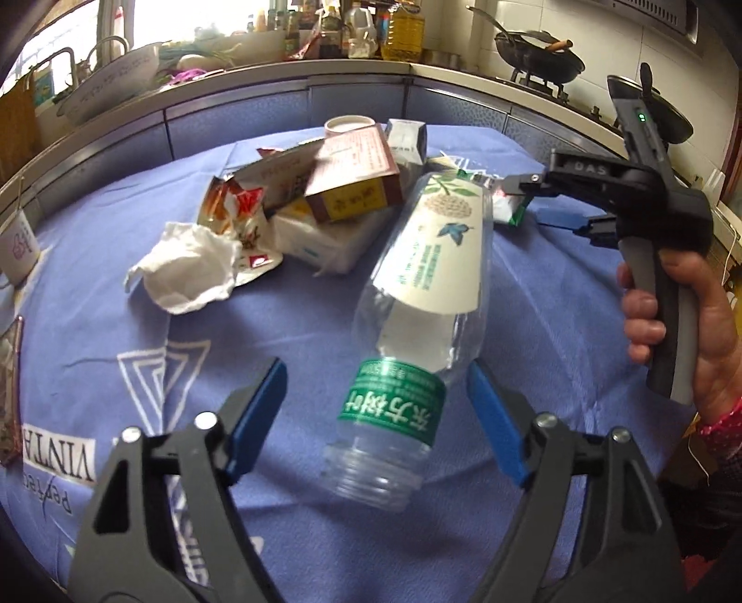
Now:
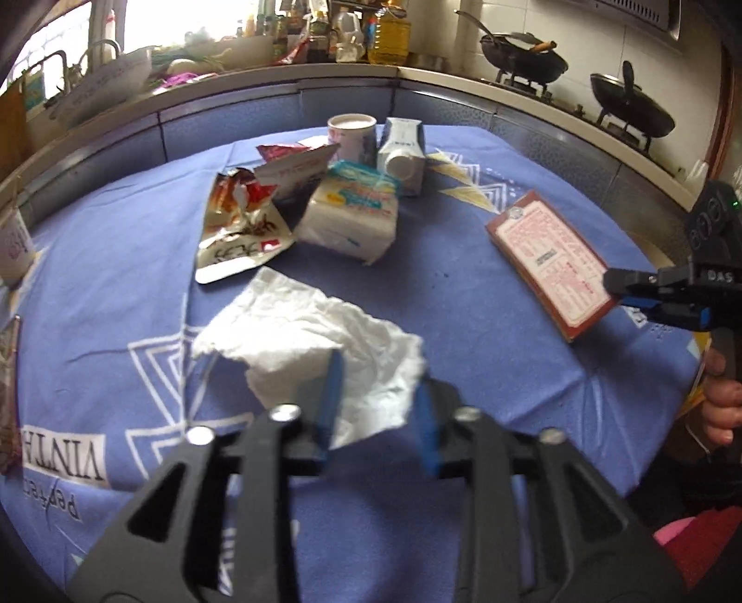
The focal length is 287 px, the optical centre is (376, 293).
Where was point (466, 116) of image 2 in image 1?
[479, 115]
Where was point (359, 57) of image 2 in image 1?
[372, 53]
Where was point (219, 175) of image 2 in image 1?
[215, 179]
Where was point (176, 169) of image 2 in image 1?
[177, 169]
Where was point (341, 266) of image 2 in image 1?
[326, 283]
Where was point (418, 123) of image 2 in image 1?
[421, 125]
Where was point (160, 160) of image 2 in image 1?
[166, 158]
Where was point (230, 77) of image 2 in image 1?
[238, 73]
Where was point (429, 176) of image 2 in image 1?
hidden
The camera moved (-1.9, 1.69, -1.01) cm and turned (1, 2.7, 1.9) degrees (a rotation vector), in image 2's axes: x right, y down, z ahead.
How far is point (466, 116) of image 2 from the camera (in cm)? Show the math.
In image 1: (479, 115)
Lens distortion: too large to triangulate
Depth by eye: about 70.1 cm
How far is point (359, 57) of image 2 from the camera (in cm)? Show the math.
In image 1: (372, 53)
Lens distortion: too large to triangulate
Depth by eye: about 82.8 cm
